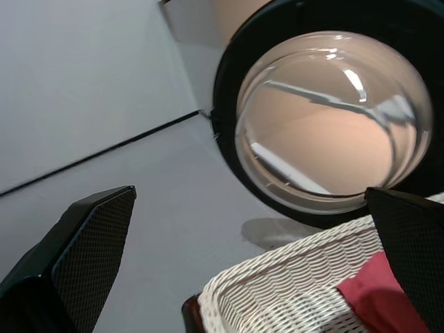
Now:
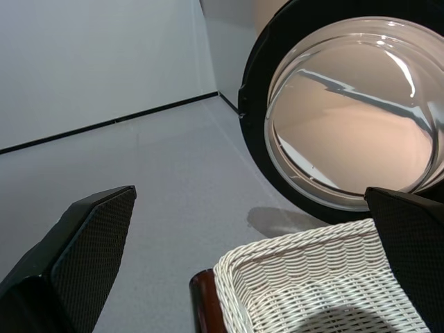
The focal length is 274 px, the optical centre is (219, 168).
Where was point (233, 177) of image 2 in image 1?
[223, 193]
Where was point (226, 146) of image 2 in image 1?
[213, 163]
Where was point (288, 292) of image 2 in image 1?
[278, 308]
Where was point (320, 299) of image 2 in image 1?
[310, 311]
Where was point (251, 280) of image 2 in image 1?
[239, 303]
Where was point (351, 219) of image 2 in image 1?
[335, 223]
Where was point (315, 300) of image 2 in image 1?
[305, 313]
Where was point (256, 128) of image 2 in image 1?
[232, 146]
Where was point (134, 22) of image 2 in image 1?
[107, 54]
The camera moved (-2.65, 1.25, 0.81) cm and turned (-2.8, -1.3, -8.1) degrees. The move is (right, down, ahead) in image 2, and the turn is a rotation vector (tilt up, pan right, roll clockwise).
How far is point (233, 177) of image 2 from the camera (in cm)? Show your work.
In image 1: (223, 193)
Lens distortion: small
With the camera's turn undone = (223, 193) rotated by (2.8, 1.3, 8.1) degrees = (227, 180)
Parallax in x = 227 - 233 = -6 px, too small to triangulate
Depth by eye ≈ 108.9 cm
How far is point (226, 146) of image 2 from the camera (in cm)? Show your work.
In image 1: (213, 163)
Lens distortion: small
With the camera's turn undone = (213, 163) rotated by (2.8, 1.3, 8.1) degrees = (221, 149)
Parallax in x = 221 - 226 = -5 px, too small to triangulate
Depth by eye ≈ 128.6 cm
